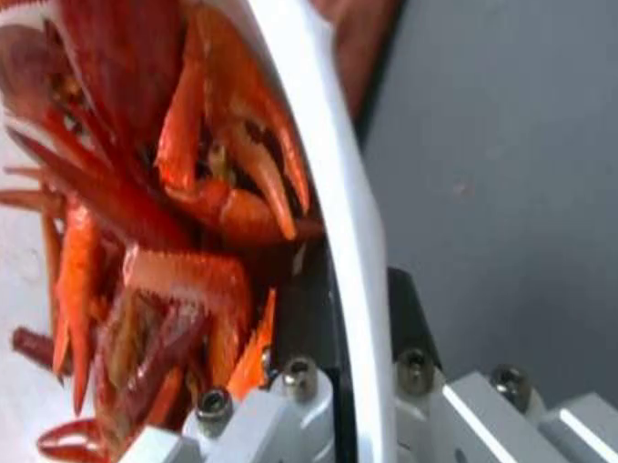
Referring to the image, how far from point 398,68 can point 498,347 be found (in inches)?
5.03

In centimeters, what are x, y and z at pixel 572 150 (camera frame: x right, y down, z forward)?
(11.1, -2.6, 18.8)

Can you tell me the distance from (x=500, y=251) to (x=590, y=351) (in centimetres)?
4.8

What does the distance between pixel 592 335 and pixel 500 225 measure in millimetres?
51

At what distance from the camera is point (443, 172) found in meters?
0.235

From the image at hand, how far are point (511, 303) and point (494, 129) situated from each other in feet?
0.203

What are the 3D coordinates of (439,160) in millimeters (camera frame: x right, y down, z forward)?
(70, -28, 237)

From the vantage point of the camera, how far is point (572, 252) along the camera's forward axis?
0.184 metres

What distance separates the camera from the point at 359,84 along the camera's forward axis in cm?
27.7

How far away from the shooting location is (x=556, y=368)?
0.188m

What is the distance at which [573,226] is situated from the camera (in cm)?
18.4

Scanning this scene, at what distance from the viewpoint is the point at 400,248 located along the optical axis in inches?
10.16

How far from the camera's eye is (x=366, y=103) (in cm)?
28.0

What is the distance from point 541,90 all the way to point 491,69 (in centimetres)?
2.5

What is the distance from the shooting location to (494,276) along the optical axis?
21.2cm

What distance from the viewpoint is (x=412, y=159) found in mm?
252

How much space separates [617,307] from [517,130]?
0.227 feet

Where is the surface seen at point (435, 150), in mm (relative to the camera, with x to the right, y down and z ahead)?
(68, -32, 239)
